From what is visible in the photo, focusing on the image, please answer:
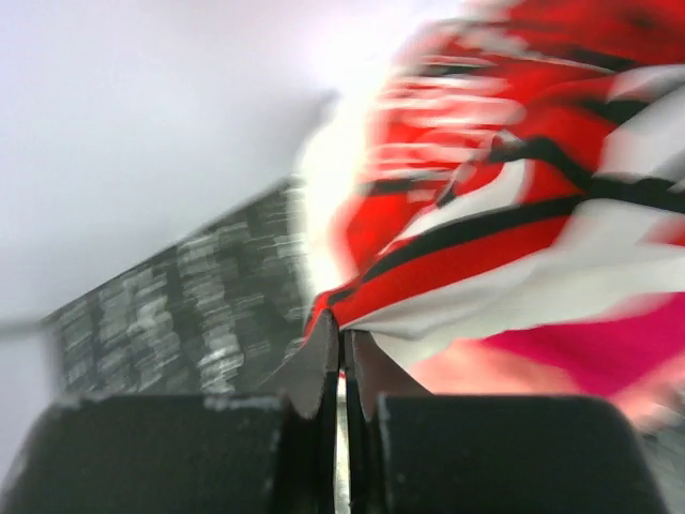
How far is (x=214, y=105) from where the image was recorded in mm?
357

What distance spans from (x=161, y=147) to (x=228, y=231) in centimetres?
22.8

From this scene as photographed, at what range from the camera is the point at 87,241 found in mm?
582

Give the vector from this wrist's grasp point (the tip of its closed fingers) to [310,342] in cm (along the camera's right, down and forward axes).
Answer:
(-0.7, 0.1, -4.2)

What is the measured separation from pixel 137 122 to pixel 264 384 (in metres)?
0.348

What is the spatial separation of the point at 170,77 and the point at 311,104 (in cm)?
12.9

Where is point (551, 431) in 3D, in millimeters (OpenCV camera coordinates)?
(16, 13, 32)

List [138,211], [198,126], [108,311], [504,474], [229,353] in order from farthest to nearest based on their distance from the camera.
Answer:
[108,311]
[229,353]
[138,211]
[198,126]
[504,474]

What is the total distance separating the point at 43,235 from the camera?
525 mm

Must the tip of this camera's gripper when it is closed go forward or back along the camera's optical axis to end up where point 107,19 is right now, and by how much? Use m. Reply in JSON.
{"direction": "forward", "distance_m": 0.102}

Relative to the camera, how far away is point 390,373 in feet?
0.285

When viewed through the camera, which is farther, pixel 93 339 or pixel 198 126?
pixel 93 339

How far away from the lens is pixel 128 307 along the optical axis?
0.753 meters

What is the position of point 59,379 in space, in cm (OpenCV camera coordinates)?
(-62.0, 25.4, 89.4)

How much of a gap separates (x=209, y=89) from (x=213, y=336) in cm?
39.5

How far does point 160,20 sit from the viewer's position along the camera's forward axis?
10.26 inches

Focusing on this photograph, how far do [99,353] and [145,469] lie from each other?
91.5cm

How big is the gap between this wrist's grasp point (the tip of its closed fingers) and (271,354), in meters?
0.439

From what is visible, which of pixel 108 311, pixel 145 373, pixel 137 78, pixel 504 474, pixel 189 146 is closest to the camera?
pixel 504 474

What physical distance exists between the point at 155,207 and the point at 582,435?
56.8 centimetres

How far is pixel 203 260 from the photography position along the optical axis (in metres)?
0.645

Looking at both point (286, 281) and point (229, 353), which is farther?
point (229, 353)

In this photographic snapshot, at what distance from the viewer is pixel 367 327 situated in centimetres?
12.3

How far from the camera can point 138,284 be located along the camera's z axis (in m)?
0.739

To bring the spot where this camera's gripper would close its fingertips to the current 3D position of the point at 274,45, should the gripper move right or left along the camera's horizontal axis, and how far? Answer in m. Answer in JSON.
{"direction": "left", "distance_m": 0.051}

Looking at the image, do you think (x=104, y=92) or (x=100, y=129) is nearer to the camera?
(x=104, y=92)

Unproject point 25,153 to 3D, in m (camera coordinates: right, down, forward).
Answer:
(-0.276, -0.093, 0.355)
